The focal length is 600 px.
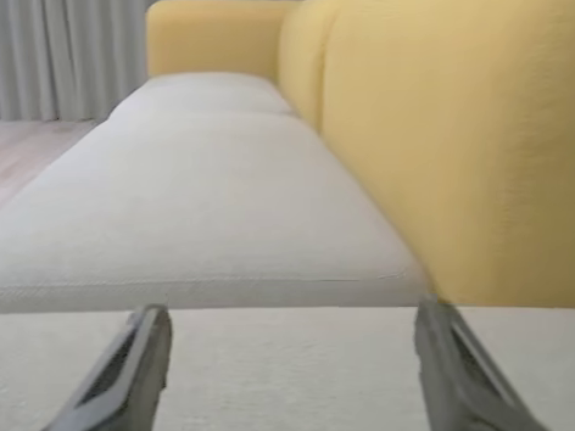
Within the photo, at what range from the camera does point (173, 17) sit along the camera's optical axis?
285.2cm

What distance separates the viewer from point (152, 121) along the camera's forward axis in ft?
4.607

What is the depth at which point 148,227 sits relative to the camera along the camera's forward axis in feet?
2.342

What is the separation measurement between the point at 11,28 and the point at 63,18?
12.14 inches

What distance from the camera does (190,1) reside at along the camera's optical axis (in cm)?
291.2

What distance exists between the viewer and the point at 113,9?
11.857 feet

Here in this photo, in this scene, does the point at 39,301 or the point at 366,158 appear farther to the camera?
the point at 366,158

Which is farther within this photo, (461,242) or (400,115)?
(400,115)

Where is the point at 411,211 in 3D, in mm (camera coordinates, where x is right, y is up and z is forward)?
(167, 5, 822)

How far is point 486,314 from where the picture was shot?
0.501 metres

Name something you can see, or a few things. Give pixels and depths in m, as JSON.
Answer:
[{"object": "rounded yellow upholstered backrest", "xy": [563, 117], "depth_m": 0.569}]

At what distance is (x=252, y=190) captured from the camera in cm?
86.4

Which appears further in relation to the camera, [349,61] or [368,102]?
[349,61]

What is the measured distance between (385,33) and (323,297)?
1.841 feet

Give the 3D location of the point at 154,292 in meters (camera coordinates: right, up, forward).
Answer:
(-0.141, -0.082, 0.629)

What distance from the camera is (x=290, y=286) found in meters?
0.649

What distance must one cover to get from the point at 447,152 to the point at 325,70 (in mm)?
958

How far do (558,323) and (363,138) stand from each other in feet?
2.318
